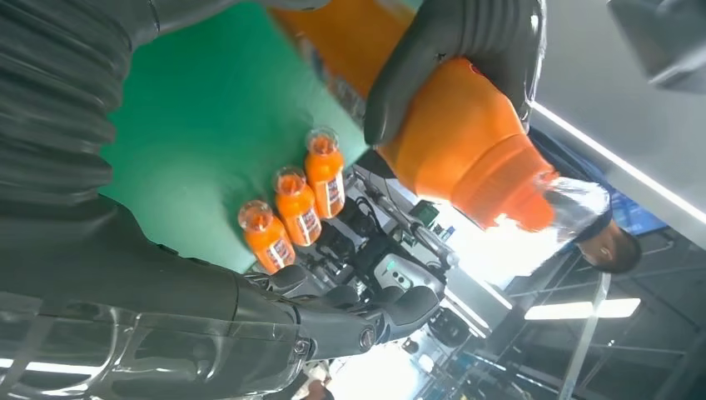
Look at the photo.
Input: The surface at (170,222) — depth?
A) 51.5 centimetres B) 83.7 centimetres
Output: A
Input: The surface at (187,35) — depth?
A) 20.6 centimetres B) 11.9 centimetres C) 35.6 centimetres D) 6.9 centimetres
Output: C
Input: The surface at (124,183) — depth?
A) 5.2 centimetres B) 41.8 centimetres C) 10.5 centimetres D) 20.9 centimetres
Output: B
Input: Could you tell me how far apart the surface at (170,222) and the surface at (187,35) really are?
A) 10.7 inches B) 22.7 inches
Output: A
